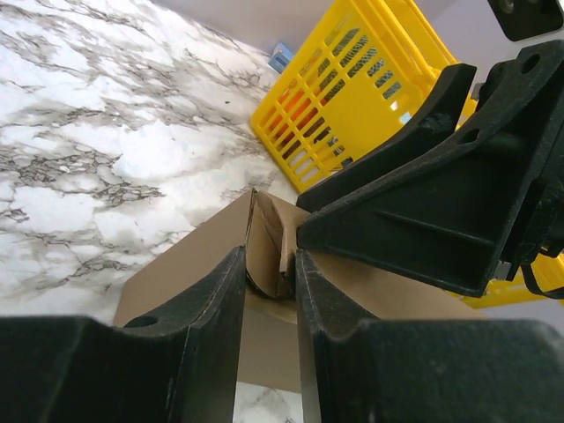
In camera coordinates, the yellow basket @ [352, 78] has a depth of 39.7 cm.
Measured from the camera, the closer of point [336, 159] and point [426, 207] is point [426, 207].
From the lens, point [359, 186] is about 19.2 cm away.
The offset in depth of point [64, 72] relative to point [172, 311] is 26.3 cm.
Ranking point [219, 382] and point [204, 187] by depth, the farther comes out as point [204, 187].
